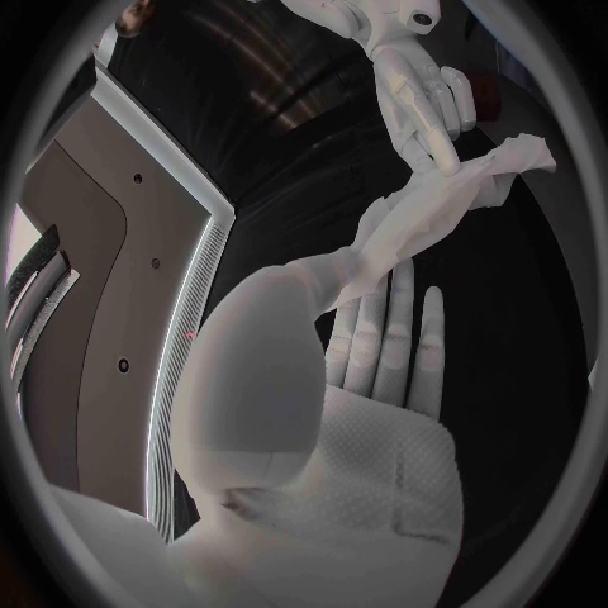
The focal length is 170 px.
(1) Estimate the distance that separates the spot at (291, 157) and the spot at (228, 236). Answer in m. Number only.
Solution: 0.87
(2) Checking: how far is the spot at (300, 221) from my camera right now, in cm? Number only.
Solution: 99
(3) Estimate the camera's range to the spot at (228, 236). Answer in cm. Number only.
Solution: 156
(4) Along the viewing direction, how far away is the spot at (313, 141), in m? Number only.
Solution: 1.04
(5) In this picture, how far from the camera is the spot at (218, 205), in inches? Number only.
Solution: 57
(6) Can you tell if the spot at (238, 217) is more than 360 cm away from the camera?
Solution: nope
